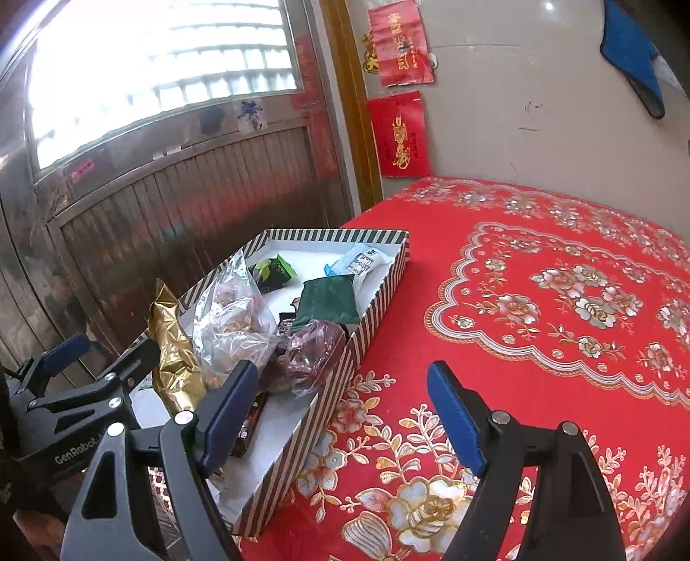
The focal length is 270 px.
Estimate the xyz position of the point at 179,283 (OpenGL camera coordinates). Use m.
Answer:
(-0.312, 0.016, -0.442)

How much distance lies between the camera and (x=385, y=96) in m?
0.614

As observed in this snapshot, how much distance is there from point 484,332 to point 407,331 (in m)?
0.071

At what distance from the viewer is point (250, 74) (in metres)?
0.415

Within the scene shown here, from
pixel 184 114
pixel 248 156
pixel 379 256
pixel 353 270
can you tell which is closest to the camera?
pixel 353 270

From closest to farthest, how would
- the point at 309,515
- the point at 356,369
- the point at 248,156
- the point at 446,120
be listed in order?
1. the point at 309,515
2. the point at 356,369
3. the point at 248,156
4. the point at 446,120

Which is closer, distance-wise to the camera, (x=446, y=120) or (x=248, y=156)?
(x=248, y=156)

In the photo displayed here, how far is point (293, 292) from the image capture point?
12.00 inches

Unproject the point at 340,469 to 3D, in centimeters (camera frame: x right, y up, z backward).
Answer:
(-0.1, -11.2, -14.0)

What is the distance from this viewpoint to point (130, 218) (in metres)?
0.333

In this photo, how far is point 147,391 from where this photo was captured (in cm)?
20.7

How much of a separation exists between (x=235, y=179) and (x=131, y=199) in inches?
8.68

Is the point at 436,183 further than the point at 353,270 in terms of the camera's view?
Yes

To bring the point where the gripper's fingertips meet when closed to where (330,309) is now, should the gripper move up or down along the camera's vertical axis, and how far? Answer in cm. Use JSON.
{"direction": "up", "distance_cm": 2.2}

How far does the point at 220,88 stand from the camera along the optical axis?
1.243ft

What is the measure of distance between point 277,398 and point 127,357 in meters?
0.115

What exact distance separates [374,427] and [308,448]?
0.046 metres

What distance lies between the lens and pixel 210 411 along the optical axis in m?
0.074

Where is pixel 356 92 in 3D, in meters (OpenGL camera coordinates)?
(0.042, 0.579, -0.614)

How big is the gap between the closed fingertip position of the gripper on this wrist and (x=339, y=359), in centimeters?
3.8

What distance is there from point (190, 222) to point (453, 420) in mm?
511

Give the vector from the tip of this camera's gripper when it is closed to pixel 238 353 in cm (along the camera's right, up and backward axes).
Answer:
(-6.8, -0.3, -2.9)

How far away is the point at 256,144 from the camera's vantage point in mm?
493

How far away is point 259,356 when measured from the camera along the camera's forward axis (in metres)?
0.159

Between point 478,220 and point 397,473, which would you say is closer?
point 397,473

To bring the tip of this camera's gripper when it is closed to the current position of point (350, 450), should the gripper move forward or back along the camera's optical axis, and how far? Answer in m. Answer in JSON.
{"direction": "forward", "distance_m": 0.021}

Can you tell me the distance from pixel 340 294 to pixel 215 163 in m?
0.408
